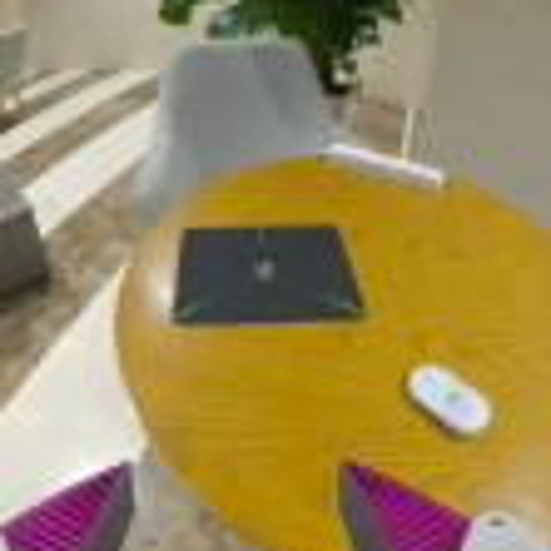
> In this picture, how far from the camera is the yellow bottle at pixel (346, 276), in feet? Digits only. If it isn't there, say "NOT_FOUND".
NOT_FOUND
> Tell me: pixel (37, 57) or pixel (315, 141), which is nearer the camera?
pixel (315, 141)
> Tell me how far into the scene the round wooden table at pixel (280, 399) sits, measured from the camera. I need it in feet. Digits only. If it isn't there, say "NOT_FOUND".
1.5
> Next, the distance between pixel (47, 315) and pixel (81, 330). I need it in feet. Digits only.
0.6
